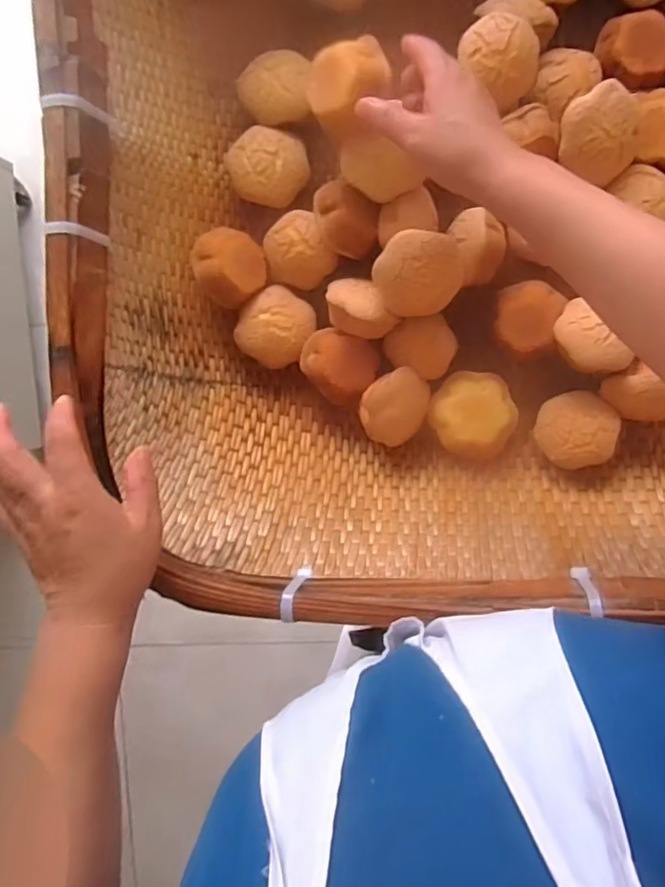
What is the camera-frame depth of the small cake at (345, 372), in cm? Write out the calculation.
Opposite edges: (307, 340), (370, 385)
Physical size parallel to the image plane: about 7.4 cm
Apparent size = sqrt((370 - 307)^2 + (385 - 340)^2) = 77 px
Focal length: about 580 px
Distance from the camera = focal length * physical size / apparent size = 580 * 7.4 / 77 = 55.7 cm
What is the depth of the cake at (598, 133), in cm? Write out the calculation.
Opposite edges: (604, 79), (604, 188)
Physical size parallel to the image plane: about 9.2 cm
Apparent size = 188 - 79 = 109 px
Distance from the camera = focal length * physical size / apparent size = 580 * 9.2 / 109 = 49.0 cm
